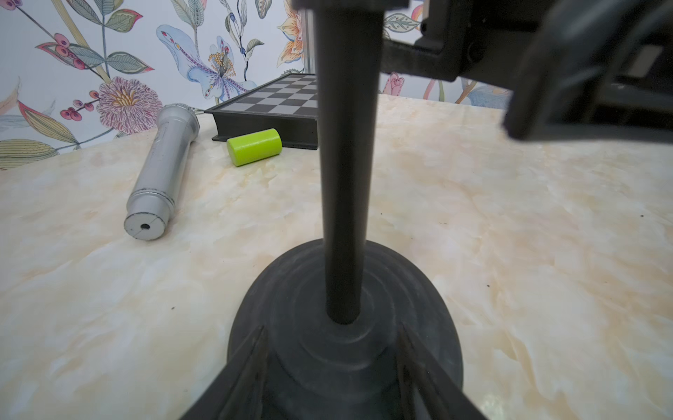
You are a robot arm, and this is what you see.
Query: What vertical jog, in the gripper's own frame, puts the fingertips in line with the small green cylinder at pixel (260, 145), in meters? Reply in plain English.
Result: The up/down move of the end effector in its own frame that lines it up with the small green cylinder at pixel (260, 145) is 0.022 m up.
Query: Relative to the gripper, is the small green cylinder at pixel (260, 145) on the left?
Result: Yes.
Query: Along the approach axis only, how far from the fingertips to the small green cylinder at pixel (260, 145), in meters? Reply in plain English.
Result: The along-axis distance from the fingertips to the small green cylinder at pixel (260, 145) works out to 0.212 m.
